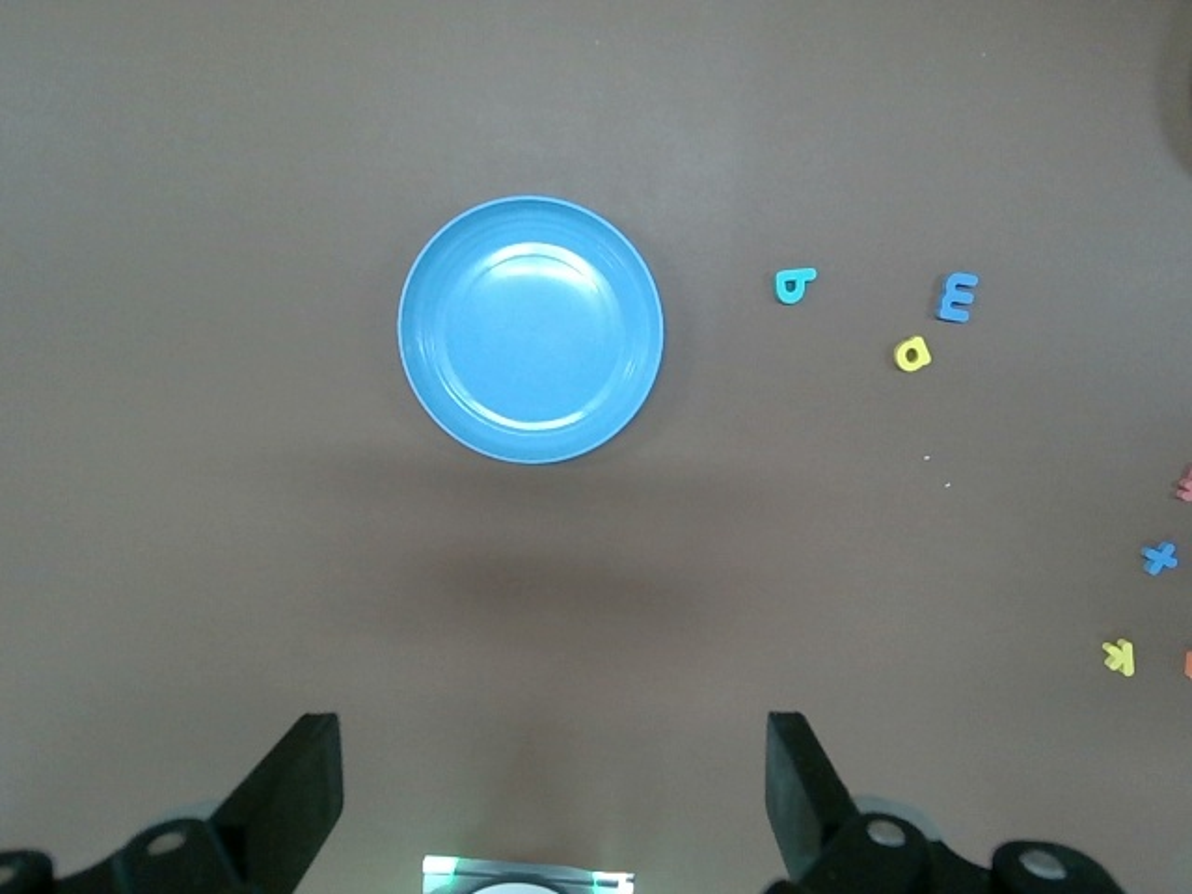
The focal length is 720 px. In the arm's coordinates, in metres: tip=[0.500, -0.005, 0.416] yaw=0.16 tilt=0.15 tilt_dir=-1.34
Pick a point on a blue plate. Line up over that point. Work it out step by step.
Blue plate: at (531, 308)
Spot straight below the gripper: (581, 407)
Gap right in the image ≈ -0.036 m
Gap up in the image ≈ 0.078 m
Image right, in the arm's axes = (cos(yaw), sin(yaw)) = (cos(0.16), sin(0.16)) = (0.987, 0.159)
Image up, in the arm's axes = (-sin(yaw), cos(yaw)) = (-0.159, 0.987)
Move = gap right × image right + gap up × image up = -0.036 × (0.987, 0.159) + 0.078 × (-0.159, 0.987) = (-0.048, 0.071) m
New position = tip + move = (0.500, -0.005) + (-0.048, 0.071) = (0.452, 0.066) m
Length of the move = √((-0.048)² + 0.071²) = 0.086 m
Lined up before moving (within 0.02 m)? 0.086 ≥ 0.02, so no
